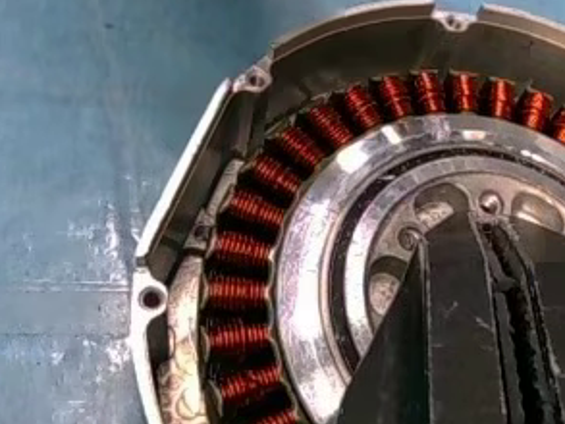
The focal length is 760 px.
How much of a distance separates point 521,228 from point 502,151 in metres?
0.014

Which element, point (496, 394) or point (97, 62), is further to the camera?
point (97, 62)

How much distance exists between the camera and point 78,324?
12.1 cm

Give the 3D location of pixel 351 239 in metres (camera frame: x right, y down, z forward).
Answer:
(0.010, 0.004, 0.104)

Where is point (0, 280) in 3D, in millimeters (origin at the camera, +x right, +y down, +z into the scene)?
(-42, 10, 122)

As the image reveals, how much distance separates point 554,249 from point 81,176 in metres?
0.078

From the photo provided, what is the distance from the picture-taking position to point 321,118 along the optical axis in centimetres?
11.0

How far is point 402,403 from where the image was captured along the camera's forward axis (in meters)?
0.066

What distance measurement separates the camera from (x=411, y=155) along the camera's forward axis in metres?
0.106

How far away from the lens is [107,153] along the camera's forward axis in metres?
0.133

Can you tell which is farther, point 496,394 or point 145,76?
point 145,76

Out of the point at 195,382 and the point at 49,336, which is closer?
the point at 195,382

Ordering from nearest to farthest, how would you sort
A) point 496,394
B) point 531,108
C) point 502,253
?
1. point 496,394
2. point 502,253
3. point 531,108

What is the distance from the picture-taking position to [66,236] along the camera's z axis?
0.126 metres

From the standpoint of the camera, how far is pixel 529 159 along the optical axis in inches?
4.20

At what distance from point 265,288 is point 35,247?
4.2 cm

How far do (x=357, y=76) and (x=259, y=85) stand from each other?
0.72 inches

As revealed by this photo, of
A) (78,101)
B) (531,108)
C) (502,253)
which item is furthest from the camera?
(78,101)

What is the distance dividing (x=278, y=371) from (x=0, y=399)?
43 mm

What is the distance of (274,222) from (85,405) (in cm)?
3.9

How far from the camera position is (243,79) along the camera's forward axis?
0.107 metres

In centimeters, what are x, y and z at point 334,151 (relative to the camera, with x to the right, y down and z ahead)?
(0.8, -0.9, 10.8)

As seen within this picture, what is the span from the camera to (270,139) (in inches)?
4.35
